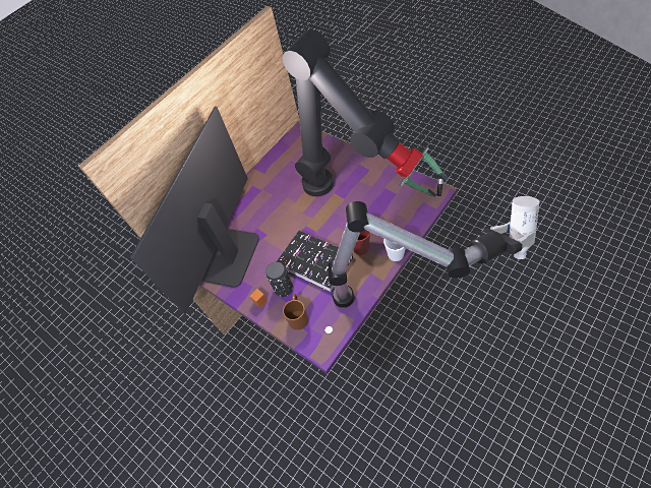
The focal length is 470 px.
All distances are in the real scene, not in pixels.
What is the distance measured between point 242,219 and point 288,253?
0.870ft

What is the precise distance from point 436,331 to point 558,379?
0.524 meters

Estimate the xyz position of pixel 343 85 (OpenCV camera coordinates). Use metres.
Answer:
(0.048, -0.426, 1.270)

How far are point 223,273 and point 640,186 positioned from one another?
2136mm

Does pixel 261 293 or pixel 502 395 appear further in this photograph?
pixel 502 395

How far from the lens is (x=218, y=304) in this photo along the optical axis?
2118mm

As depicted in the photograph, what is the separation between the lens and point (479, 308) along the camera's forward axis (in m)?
2.169

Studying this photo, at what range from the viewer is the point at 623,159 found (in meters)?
2.501

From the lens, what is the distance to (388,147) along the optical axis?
4.314 feet

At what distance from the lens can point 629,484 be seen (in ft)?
5.653

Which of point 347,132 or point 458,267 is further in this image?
point 347,132

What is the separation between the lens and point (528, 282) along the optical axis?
7.230ft

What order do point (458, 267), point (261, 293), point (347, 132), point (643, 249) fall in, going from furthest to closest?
point (347, 132) > point (643, 249) > point (261, 293) > point (458, 267)

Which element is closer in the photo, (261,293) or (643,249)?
(261,293)

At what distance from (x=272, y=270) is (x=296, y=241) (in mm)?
202

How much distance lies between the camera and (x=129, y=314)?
2424 mm

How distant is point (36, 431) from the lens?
2158mm

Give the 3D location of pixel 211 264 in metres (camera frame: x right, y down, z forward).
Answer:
(-0.399, 0.073, 1.644)

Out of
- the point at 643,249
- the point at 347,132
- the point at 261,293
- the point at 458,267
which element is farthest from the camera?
the point at 347,132

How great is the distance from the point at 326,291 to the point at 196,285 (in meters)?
0.409

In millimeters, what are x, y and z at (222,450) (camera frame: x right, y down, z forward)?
(-437, 875, 1994)

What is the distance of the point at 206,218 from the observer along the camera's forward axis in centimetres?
141.9

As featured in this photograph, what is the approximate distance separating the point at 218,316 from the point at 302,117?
1.104 m
